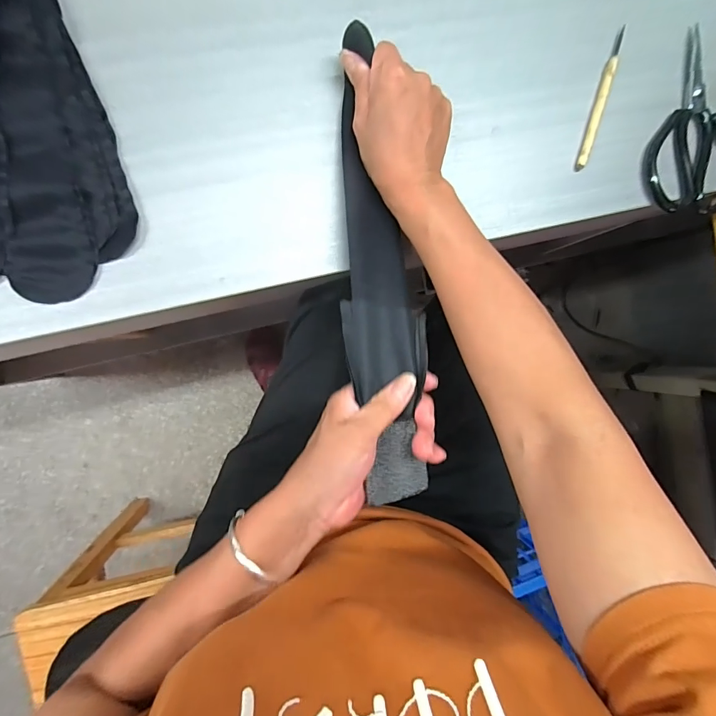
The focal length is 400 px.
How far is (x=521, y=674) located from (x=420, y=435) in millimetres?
146

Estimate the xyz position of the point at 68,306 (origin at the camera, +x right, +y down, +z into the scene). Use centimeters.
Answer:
(-23.8, -4.2, 33.3)

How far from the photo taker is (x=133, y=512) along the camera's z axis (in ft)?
3.017

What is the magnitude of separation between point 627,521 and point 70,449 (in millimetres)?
1144

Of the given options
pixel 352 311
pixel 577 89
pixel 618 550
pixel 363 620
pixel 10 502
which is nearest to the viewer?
pixel 618 550

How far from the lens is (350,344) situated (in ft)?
1.041

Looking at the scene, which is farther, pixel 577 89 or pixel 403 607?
pixel 577 89

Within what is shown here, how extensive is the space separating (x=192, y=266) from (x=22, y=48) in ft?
0.628

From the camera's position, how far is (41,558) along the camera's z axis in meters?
0.978

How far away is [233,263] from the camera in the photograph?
354 mm

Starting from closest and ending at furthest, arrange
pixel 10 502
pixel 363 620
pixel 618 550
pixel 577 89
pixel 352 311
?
pixel 618 550, pixel 363 620, pixel 352 311, pixel 577 89, pixel 10 502

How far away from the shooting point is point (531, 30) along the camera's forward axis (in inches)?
15.35

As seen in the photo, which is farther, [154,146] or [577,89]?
[577,89]

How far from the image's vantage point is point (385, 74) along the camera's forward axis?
0.298 metres

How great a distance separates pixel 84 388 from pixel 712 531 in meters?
1.522

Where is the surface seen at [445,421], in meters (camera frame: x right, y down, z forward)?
(0.099, 0.071, 0.454)

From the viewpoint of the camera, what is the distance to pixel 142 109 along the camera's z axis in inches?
13.12

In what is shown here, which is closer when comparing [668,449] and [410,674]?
[410,674]

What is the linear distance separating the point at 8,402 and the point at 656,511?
1191 mm

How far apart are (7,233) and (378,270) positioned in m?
0.291

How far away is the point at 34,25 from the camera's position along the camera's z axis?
30.4 centimetres

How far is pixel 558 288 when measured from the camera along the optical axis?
3.662 feet

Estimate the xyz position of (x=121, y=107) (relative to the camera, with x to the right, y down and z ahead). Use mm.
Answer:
(-194, -205, 331)
